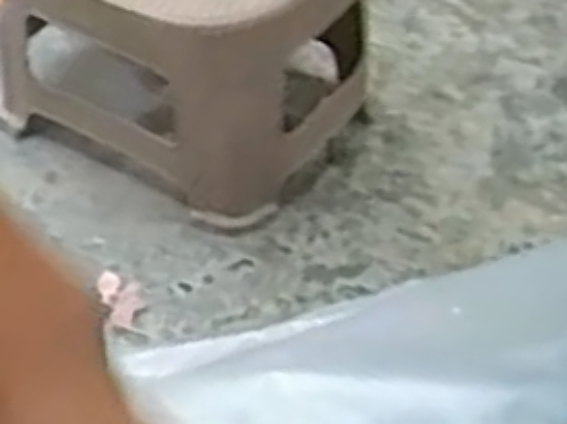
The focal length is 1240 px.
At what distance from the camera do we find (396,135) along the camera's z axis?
1.063 m

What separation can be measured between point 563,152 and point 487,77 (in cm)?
11.4

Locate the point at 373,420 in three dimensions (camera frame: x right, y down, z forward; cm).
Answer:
(3.8, 8.9, 53.9)

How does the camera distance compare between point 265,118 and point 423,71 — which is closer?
point 265,118

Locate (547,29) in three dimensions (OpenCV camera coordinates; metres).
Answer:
(0.253, -0.175, 1.192)

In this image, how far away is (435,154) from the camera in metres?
1.048

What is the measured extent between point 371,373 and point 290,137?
16.04 inches

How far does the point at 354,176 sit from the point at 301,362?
1.494 ft

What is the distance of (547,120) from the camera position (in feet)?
3.566

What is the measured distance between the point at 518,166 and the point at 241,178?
0.244 metres

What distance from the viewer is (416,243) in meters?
0.975

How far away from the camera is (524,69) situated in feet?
3.722

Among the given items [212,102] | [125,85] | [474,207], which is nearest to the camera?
[212,102]

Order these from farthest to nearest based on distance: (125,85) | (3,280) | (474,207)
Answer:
(125,85) → (474,207) → (3,280)

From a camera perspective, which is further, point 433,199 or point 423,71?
point 423,71

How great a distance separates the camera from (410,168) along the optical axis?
1031 millimetres

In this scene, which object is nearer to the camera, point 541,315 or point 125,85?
point 541,315

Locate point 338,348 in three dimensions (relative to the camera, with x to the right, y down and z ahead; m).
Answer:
(0.026, 0.065, 0.597)

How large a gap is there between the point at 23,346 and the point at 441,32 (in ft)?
3.219

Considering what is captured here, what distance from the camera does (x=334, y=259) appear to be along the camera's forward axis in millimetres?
956

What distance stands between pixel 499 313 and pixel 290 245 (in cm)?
35.6

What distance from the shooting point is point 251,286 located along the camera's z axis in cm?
93.6

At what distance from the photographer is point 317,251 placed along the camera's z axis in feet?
3.146
